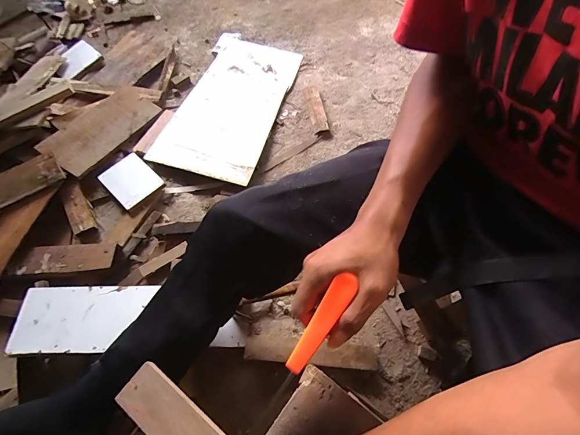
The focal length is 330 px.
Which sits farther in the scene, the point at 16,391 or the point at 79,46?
the point at 79,46

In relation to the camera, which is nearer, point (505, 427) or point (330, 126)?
point (505, 427)

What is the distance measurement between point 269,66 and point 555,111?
91.2 cm

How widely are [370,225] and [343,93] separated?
0.757m

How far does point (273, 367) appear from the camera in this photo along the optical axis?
1.955 feet

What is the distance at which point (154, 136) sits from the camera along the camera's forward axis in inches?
33.42

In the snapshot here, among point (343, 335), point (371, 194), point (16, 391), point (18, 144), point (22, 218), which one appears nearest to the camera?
point (343, 335)

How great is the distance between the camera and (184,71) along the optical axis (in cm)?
102.3

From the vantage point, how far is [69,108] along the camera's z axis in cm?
89.0

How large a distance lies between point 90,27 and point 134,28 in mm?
165

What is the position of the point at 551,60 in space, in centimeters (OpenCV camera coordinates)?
(18.3, -11.0, 22.8)

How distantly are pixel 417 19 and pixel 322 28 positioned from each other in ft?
3.025

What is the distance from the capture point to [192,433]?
1.177ft

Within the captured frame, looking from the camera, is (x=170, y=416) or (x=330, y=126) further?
(x=330, y=126)

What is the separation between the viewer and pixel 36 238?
0.708 metres

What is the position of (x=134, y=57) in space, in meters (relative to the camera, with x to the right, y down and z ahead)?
(-0.491, -0.505, 1.031)

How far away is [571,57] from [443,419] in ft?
0.840

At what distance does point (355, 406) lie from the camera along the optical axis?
1.221 feet

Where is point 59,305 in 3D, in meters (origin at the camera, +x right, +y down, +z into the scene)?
(-0.422, 0.161, 0.596)

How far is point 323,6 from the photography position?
1189 millimetres

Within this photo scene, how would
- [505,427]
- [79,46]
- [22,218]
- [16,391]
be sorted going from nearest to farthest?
[505,427] < [16,391] < [22,218] < [79,46]

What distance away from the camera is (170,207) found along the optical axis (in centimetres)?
75.9

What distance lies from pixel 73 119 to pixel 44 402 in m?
0.635
